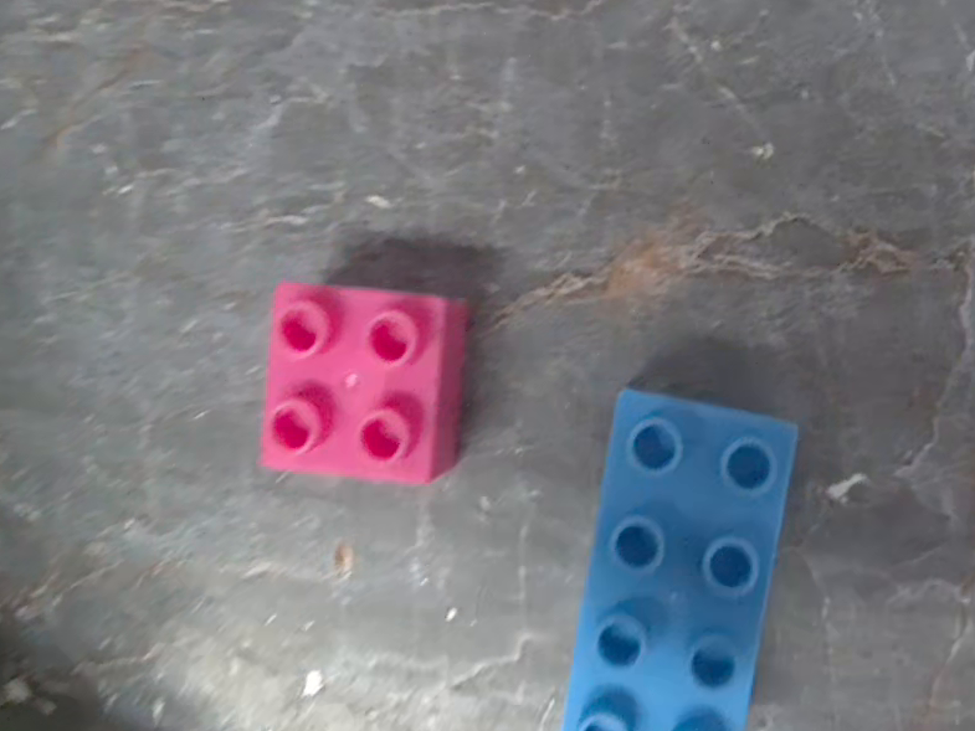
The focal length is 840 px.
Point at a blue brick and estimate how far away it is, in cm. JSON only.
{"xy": [692, 503], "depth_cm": 14.6}
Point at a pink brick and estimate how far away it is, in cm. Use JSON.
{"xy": [360, 348], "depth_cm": 14.9}
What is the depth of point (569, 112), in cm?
16.4
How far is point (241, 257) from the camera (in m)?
0.170
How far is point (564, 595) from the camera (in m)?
0.167
